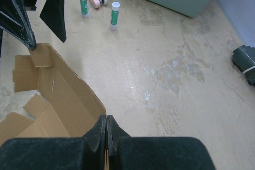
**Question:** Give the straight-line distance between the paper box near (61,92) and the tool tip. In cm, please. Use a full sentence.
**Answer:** The separation between the fingertips and the paper box near (61,92) measures 16.2 cm.

